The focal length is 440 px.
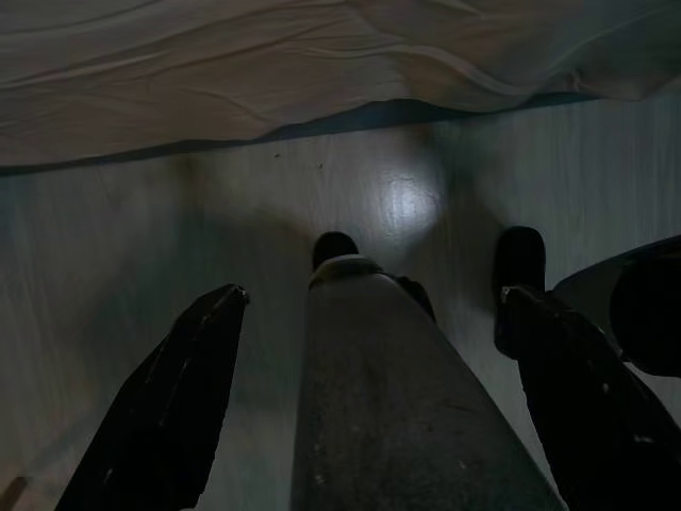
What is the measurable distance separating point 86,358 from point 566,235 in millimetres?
710

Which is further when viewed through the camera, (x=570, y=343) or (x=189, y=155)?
(x=189, y=155)

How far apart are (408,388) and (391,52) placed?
0.27 metres

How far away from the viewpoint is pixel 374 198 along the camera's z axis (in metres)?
0.60

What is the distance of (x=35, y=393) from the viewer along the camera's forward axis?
0.63m

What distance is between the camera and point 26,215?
58.6 cm

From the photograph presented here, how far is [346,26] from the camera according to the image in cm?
27.7

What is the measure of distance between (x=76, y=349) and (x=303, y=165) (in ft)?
1.37

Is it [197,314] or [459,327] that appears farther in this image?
[459,327]

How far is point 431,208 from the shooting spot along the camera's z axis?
1.988ft

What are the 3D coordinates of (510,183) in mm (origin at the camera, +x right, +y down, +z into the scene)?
(233, -100, 607)

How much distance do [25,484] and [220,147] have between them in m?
0.57

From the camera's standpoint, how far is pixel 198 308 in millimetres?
93

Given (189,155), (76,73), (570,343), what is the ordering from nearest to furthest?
(570,343) → (76,73) → (189,155)

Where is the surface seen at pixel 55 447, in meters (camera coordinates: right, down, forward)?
(-0.425, 0.285, 0.636)

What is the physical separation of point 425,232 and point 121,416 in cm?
56.0

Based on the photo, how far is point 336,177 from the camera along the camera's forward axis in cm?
59.6

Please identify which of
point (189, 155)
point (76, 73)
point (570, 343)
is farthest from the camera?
point (189, 155)

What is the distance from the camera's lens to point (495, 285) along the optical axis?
0.61 m

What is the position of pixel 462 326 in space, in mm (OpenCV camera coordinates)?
(169, 103, 621)

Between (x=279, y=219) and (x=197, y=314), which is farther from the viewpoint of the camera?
(x=279, y=219)

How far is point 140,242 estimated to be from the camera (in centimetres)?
59.7

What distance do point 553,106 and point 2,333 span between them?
0.84m
